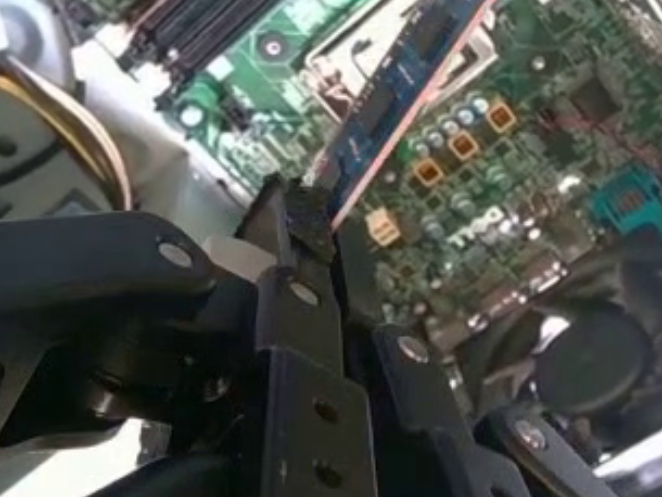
**Question:** Is the camera closer to the ram located at (452, 9) than to the spot at pixel (205, 337)? True or false?
**Answer:** False

**Question:** The spot at pixel (268, 241) closer than 0.08 meters to the lens? True or false?
**Answer:** False

**Question:** Estimate the camera's range to the spot at pixel (519, 291). Use meters. Round it. Answer in a sentence.
**Answer:** The spot at pixel (519, 291) sits about 0.41 meters away.

**Question:** Which one is more distant from the lens: the spot at pixel (94, 59) or the spot at pixel (391, 64)? Answer in a sentence.
**Answer:** The spot at pixel (94, 59) is more distant.

**Question:** Is the spot at pixel (172, 11) at less than 0.6 meters from the camera? True or false?
**Answer:** True

**Question:** Depth estimate for the spot at pixel (111, 116), please. Use meters. Round it. Answer in a sentence.
**Answer:** It's 0.35 meters away.

